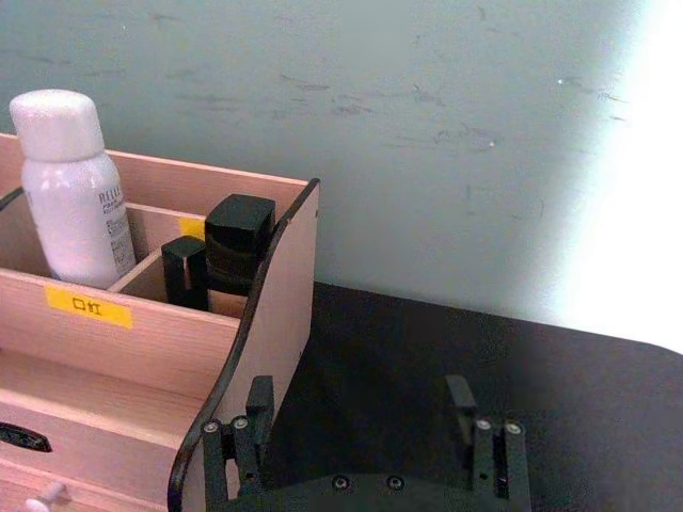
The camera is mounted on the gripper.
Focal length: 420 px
**Question:** Which is closer: the spot at pixel 221,122, the spot at pixel 268,348?
**Answer:** The spot at pixel 268,348.

**Question:** Does the spot at pixel 105,338 appear deeper in the image than the spot at pixel 381,124?
**Answer:** No.

**Question:** What distance is the spot at pixel 444,48 from the camera at?
**Answer:** Approximately 311 mm.

**Question:** I want to know how far the spot at pixel 30,428 is from the camera.
**Answer:** Approximately 176 mm.

**Question:** Could you estimate how far the spot at pixel 205,237 is from the camera?
**Answer:** Approximately 206 mm.

